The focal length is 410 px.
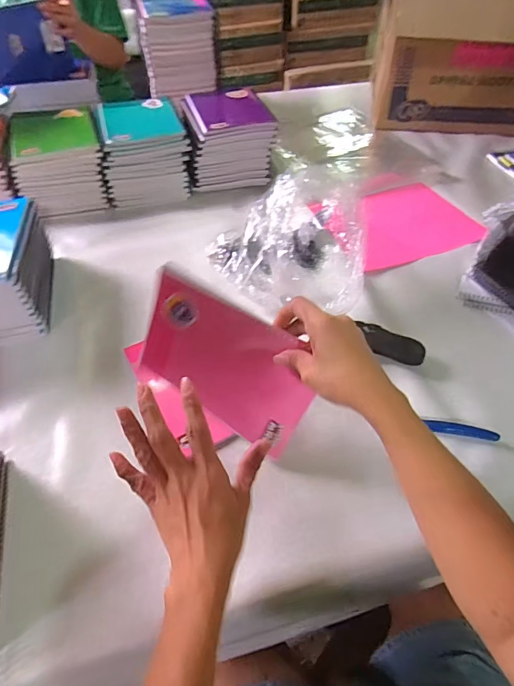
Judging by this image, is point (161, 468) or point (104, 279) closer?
point (161, 468)

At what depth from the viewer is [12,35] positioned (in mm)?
912

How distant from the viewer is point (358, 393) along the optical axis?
341mm

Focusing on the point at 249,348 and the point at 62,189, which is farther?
the point at 62,189

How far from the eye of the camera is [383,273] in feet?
2.227

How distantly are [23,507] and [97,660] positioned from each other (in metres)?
0.173

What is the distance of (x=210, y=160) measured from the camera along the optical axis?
806 millimetres

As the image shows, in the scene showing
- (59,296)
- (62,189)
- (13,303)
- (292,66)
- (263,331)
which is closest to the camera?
(263,331)

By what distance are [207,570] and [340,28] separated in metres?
1.851

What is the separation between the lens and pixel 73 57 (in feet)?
3.305

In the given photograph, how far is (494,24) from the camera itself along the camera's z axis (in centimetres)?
81.4

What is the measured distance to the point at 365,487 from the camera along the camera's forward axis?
1.446ft

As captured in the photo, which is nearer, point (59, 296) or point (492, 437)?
point (492, 437)

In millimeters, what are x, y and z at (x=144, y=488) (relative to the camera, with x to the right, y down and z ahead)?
(-94, 121, 343)

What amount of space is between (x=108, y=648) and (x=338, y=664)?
17.89 inches

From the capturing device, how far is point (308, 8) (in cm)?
153.6

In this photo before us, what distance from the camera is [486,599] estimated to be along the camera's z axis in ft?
0.988

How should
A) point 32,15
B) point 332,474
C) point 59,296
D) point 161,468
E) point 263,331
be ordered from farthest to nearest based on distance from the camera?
point 32,15 > point 59,296 > point 332,474 > point 263,331 > point 161,468

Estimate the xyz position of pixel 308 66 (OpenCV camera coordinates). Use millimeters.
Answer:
(208, -1112, 1655)

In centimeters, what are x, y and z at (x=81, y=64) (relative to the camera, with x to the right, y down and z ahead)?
(-43.5, -69.0, 102.2)

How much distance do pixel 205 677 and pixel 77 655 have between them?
154 mm

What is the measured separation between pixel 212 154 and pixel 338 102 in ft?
1.965

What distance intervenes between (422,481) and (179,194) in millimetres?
702
